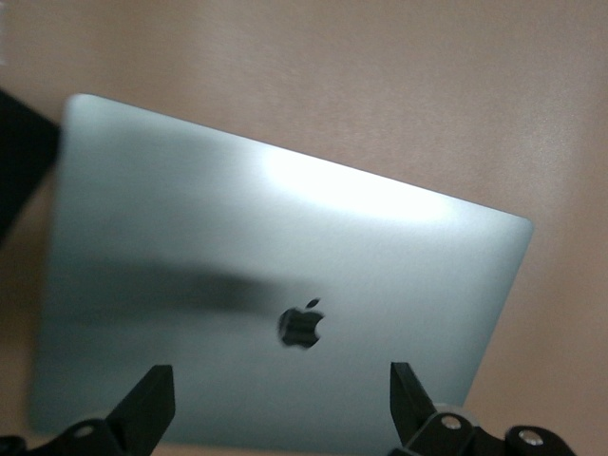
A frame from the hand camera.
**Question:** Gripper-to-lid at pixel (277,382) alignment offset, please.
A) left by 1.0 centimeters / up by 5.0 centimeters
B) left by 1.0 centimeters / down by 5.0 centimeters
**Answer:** B) left by 1.0 centimeters / down by 5.0 centimeters

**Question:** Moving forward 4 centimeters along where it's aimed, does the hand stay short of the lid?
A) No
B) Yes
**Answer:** B) Yes

